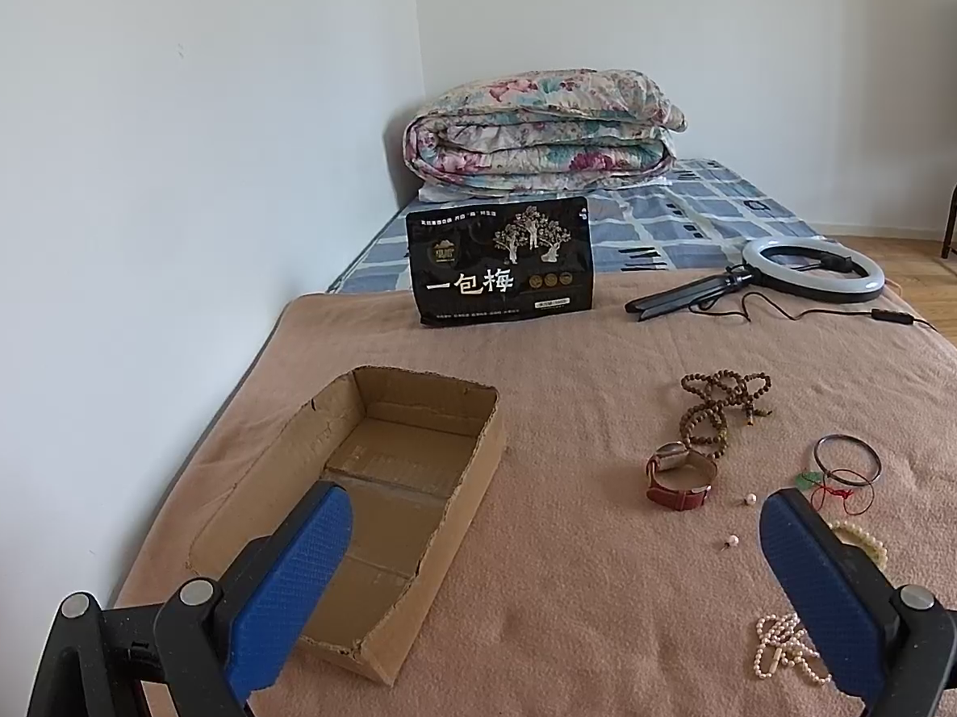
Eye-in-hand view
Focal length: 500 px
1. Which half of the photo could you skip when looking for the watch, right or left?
left
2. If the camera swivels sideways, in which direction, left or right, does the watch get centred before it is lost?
right
